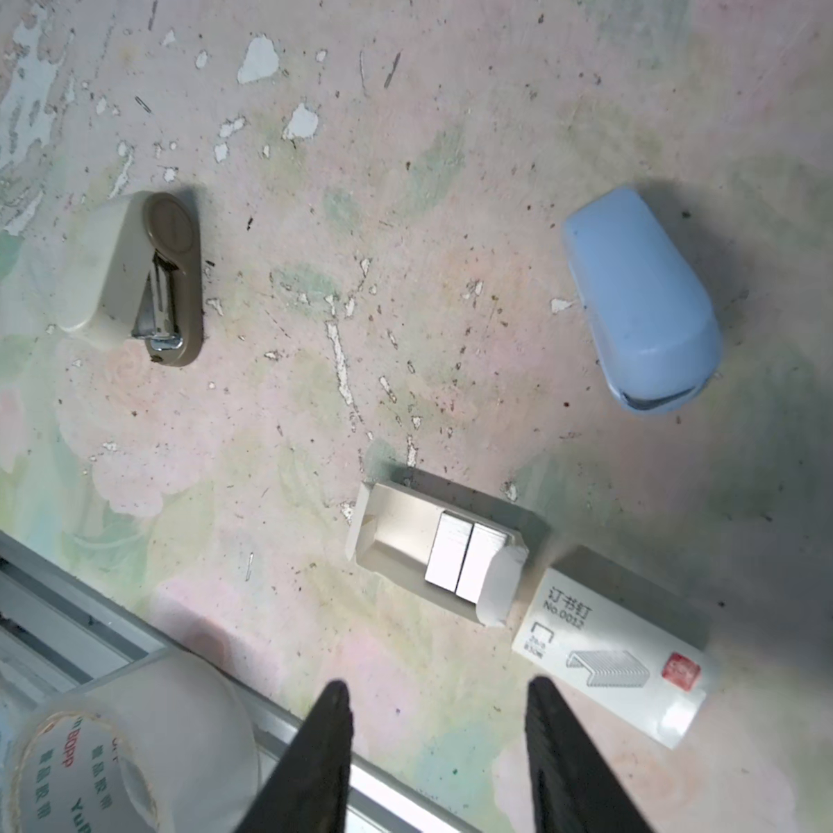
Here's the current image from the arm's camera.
Prompt: Suppose someone nudged the blue stapler at (641, 303) farther from the gripper. In the camera's view, would it shift right or left?
Response: right

Prompt: Want the beige stapler at (137, 278) closer to the image centre? Push it from which side, left or right?
Response: left

Prompt: If this photo were printed as a transparency, would the blue stapler at (641, 303) appear on the left or right when viewed face-down?
Response: left

Prompt: To hide the beige stapler at (137, 278), which half of the photo should you cover, the right or left?
Response: left

Prompt: With only the camera's flash lighting them and equally reflective surfaces, which should I tell someone will look brighter, the blue stapler at (641, 303) or the beige stapler at (137, 278)?
Response: the blue stapler

